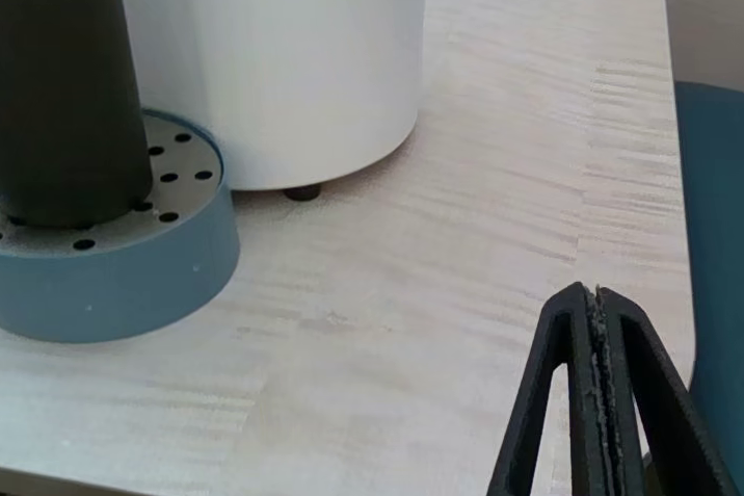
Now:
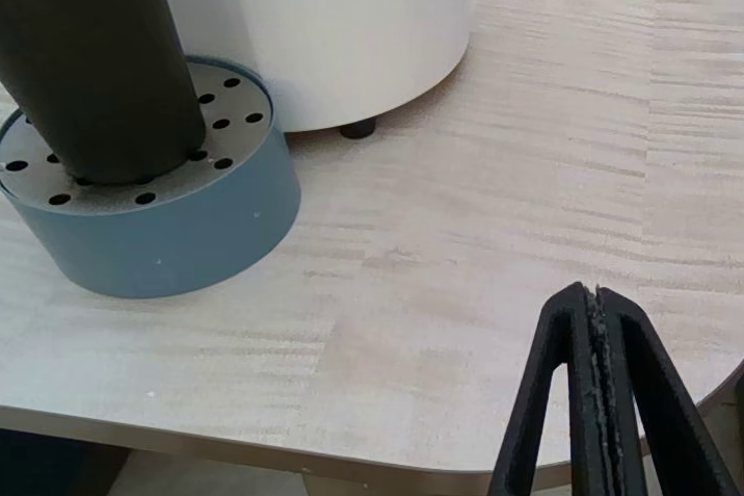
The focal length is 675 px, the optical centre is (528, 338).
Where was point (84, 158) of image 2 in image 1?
[22, 198]
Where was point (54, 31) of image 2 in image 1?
[15, 78]
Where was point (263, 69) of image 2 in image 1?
[216, 127]
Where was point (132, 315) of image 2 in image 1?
[52, 359]
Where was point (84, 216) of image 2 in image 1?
[14, 257]
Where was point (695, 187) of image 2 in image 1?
[621, 275]
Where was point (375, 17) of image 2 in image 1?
[332, 91]
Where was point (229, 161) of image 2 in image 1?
[175, 215]
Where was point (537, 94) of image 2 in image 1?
[479, 175]
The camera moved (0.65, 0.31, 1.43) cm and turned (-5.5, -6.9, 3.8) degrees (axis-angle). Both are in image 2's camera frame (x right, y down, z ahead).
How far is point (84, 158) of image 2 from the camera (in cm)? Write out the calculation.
In image 1: (22, 198)
Lens distortion: small
Corrected for the turn = (22, 198) rotated by (5.5, 6.9, -3.8) degrees = (121, 172)
Shift in x = 121 - 84 = 37 px
Pixels from centre = 121 - 528 = -407 px
Depth = (focal length · move right - pixels from centre · move ahead) / shift = (675 · 0.65 - (-407) · 1.43) / 37 = (438.75 - (-582.01)) / 37 = 1020.76 / 37 = 27.6 cm
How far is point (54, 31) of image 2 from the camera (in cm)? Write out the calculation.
In image 1: (15, 78)
Lens distortion: small
Corrected for the turn = (15, 78) rotated by (5.5, 6.9, -3.8) degrees = (100, 57)
Shift in x = 100 - 54 = 46 px
Pixels from centre = 100 - 528 = -428 px
Depth = (focal length · move right - pixels from centre · move ahead) / shift = (675 · 0.65 - (-428) · 1.43) / 46 = (438.75 - (-612.04)) / 46 = 1050.79 / 46 = 22.8 cm
